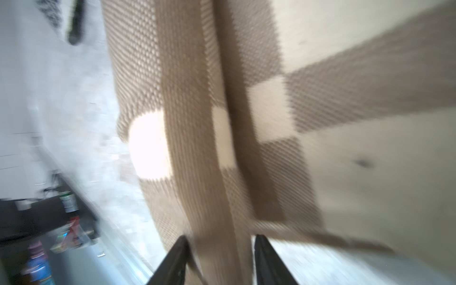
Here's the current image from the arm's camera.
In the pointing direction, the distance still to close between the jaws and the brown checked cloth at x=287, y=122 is 3 centimeters.
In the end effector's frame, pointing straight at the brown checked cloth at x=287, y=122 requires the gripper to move up.
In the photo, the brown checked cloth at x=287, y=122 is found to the right of the gripper.
